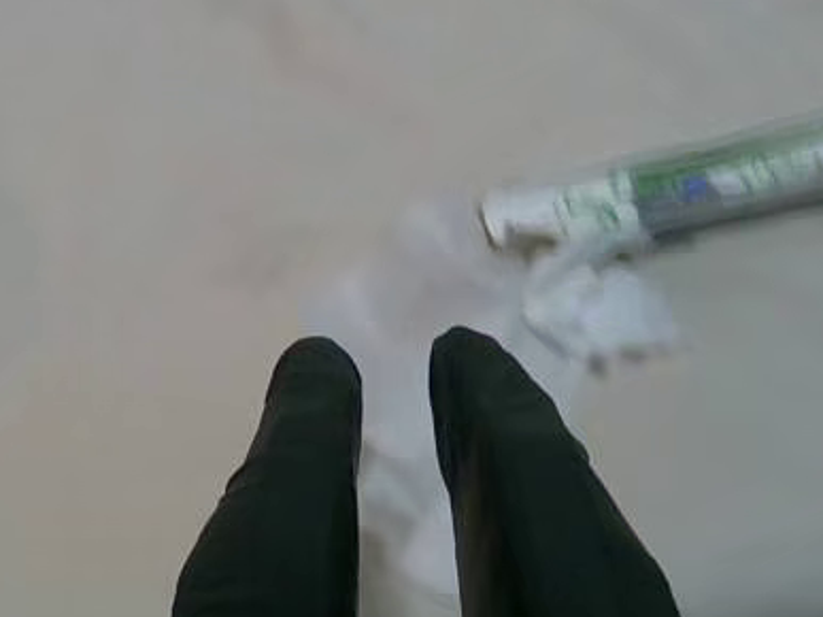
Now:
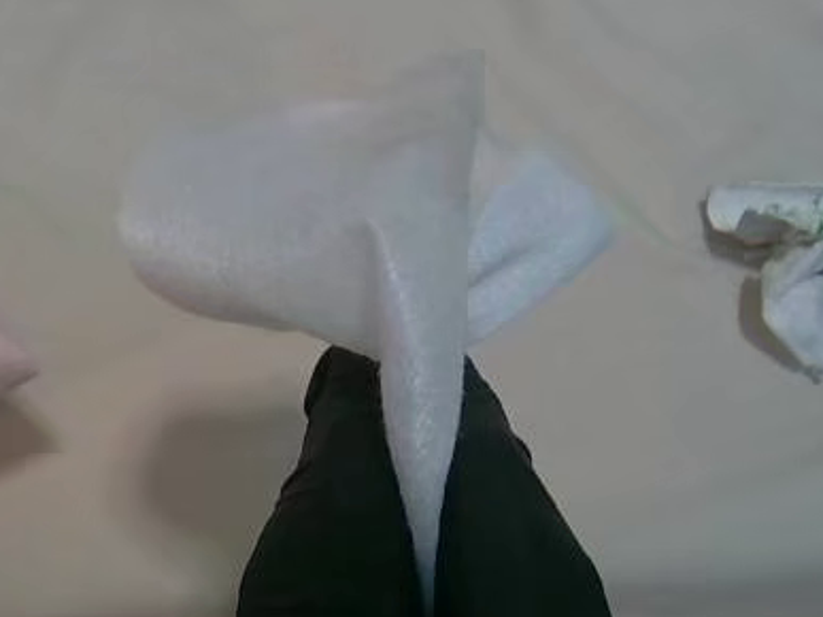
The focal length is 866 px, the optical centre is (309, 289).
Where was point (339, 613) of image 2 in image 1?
on the gripper
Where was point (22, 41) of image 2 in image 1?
out of view
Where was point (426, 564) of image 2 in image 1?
on the gripper
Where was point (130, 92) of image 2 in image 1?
out of view
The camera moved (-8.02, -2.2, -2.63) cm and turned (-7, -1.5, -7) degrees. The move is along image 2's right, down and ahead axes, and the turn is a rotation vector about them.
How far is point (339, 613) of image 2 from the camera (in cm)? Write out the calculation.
Match in image 1: it moves with the camera, so can't triangulate
Depth: about 6.0 cm
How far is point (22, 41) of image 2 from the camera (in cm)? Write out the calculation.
Match in image 1: out of view, so can't triangulate
Depth: about 32.0 cm
